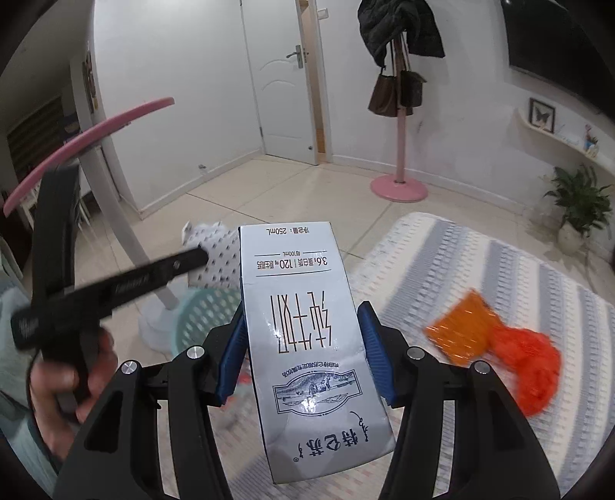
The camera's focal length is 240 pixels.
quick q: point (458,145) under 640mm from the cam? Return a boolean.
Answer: false
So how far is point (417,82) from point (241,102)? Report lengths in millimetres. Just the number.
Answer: 1616
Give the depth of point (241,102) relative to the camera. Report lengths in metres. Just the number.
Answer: 1.863
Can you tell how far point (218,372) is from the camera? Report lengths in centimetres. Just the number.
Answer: 6.8
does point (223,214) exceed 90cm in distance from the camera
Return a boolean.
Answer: true
